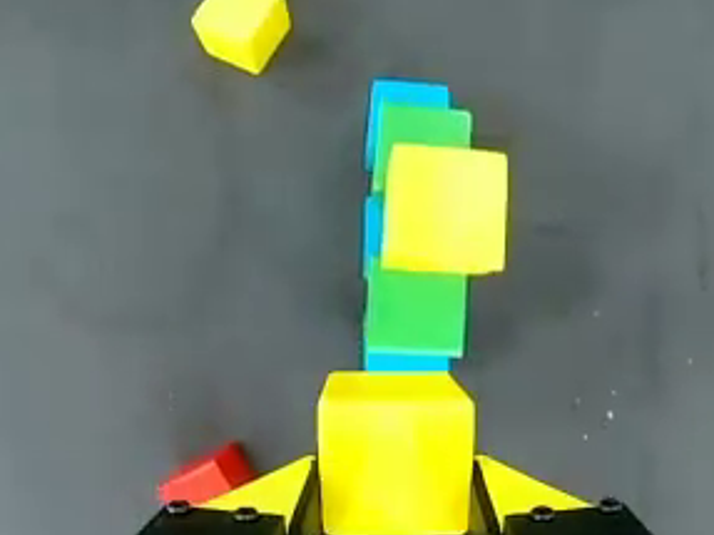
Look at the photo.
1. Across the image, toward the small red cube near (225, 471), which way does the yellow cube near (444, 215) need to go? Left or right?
Left.
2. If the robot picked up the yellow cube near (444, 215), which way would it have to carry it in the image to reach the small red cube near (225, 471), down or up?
Down.
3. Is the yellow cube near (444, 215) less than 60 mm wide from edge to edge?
Yep.
